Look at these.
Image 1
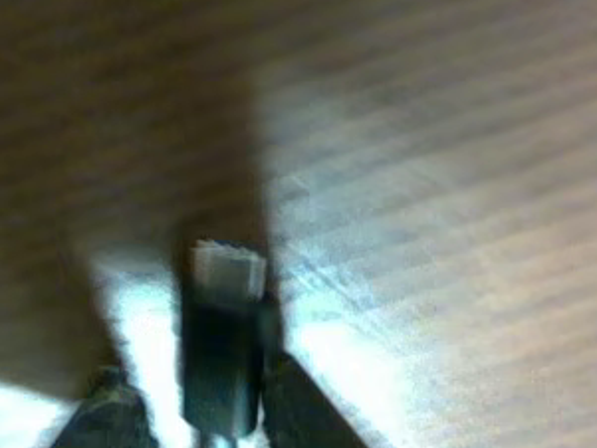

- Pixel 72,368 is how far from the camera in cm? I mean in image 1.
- 8.9 cm
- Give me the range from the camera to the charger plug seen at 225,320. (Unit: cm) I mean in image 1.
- 8.5 cm
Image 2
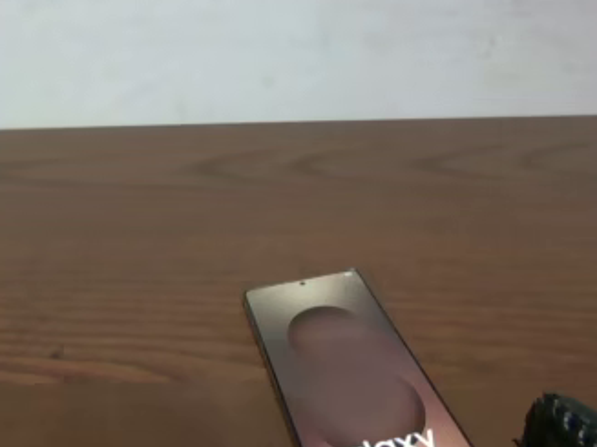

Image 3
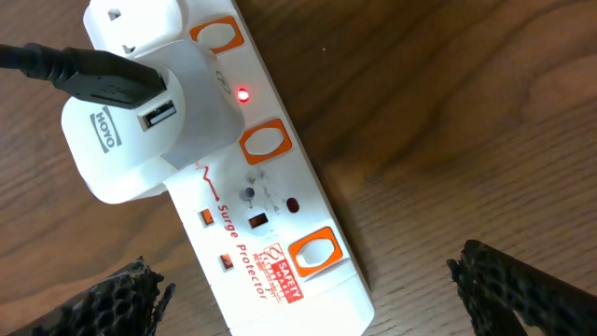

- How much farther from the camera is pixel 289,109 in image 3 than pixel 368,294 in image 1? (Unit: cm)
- 6.2 cm
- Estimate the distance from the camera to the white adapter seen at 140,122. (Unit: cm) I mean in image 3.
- 10.6 cm
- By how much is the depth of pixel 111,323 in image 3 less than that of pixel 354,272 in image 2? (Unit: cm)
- 29.7 cm
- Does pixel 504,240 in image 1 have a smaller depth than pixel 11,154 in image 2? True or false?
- True
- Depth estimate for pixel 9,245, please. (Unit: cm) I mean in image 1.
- 7.7 cm
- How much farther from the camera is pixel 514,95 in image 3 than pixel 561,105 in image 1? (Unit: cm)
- 5.1 cm
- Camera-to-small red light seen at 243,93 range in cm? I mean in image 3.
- 13.8 cm
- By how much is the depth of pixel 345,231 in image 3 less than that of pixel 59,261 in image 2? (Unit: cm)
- 23.5 cm
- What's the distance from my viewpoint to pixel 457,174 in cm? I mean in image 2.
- 50.5 cm
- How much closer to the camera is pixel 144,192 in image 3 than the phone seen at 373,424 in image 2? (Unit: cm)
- 16.0 cm
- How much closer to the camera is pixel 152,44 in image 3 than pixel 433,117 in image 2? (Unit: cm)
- 46.3 cm
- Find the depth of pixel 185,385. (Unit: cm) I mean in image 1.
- 8.9 cm
